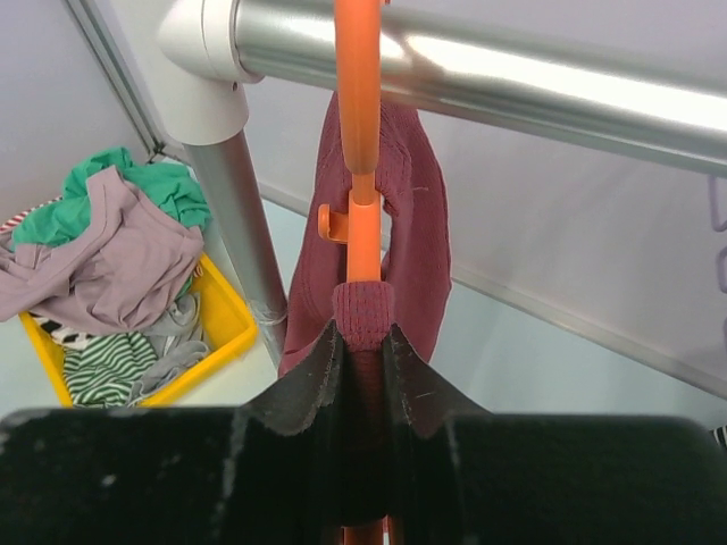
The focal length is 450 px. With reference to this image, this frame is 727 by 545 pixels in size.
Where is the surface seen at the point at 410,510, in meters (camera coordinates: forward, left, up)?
(0.062, -0.006, -0.033)

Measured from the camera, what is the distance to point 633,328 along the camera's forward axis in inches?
24.86

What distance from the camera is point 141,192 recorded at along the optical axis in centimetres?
63.4

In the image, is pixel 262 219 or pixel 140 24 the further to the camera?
pixel 262 219

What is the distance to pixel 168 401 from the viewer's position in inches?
22.51

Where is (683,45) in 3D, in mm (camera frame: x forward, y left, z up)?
(340, -244, 178)

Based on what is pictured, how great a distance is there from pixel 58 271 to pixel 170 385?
214 millimetres

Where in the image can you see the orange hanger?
(359, 114)

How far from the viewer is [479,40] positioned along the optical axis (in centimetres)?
8.8

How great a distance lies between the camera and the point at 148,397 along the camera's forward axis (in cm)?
53.6

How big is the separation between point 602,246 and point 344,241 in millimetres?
494

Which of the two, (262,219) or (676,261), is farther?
(676,261)

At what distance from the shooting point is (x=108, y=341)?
58.8cm

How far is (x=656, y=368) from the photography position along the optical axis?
63.1 centimetres

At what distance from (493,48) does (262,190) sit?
0.75m

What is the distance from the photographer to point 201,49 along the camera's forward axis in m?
0.10
